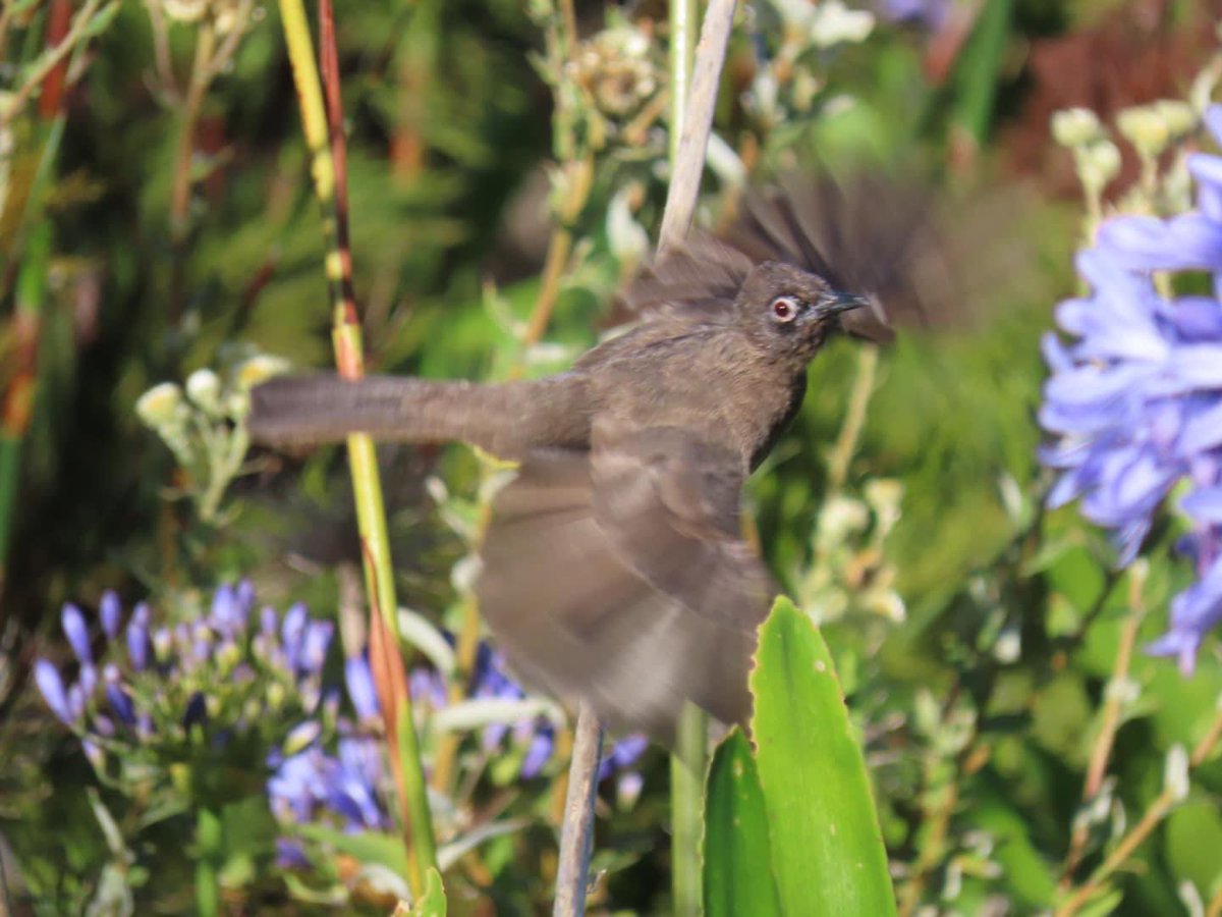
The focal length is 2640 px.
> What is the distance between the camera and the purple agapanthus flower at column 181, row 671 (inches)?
34.4
